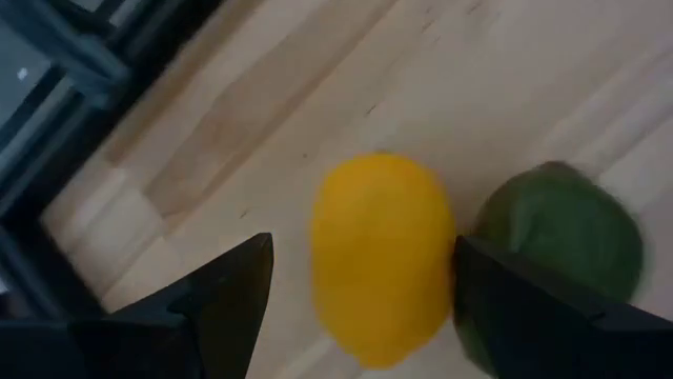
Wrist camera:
1. Is the green fruit @ (x=552, y=219) leftwards compared to the claw?
no
2. At what distance from the camera does the yellow fruit @ (x=382, y=227) appear in m? Roughly is fine. Reply in plain English.
Roughly 0.11 m.
